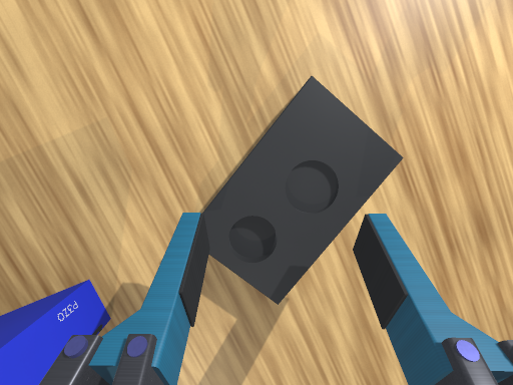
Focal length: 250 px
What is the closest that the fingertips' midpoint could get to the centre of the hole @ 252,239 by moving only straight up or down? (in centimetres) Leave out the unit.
1.6
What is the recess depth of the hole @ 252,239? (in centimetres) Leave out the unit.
0.7
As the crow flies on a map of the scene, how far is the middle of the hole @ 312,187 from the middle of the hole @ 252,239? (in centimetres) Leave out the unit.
4.0
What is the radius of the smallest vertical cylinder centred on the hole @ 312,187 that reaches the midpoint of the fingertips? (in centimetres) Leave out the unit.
2.5
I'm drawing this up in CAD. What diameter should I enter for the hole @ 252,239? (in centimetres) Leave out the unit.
2.5
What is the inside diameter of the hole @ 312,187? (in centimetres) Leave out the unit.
2.7
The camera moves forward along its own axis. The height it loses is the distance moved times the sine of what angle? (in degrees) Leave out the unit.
82
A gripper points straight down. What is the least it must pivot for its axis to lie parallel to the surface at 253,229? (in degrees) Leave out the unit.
90
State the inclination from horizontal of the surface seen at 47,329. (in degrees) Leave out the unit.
90
